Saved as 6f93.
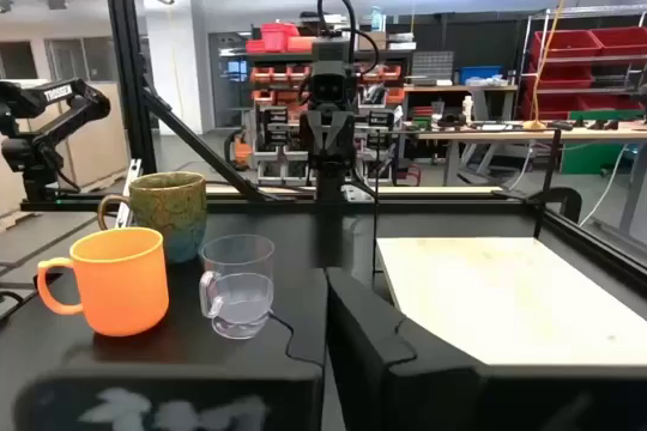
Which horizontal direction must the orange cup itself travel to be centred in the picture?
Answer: right
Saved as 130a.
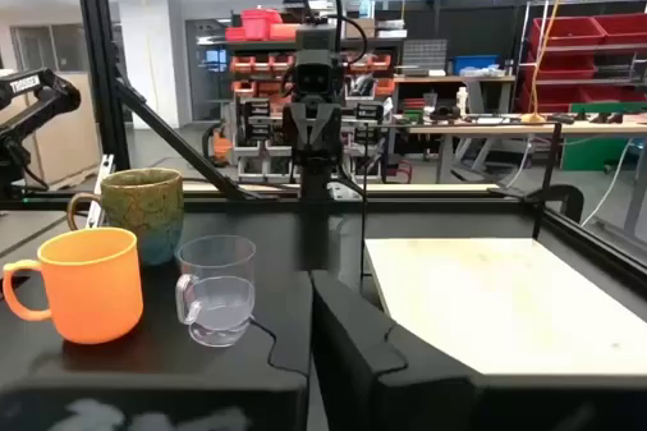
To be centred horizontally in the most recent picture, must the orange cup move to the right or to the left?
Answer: right
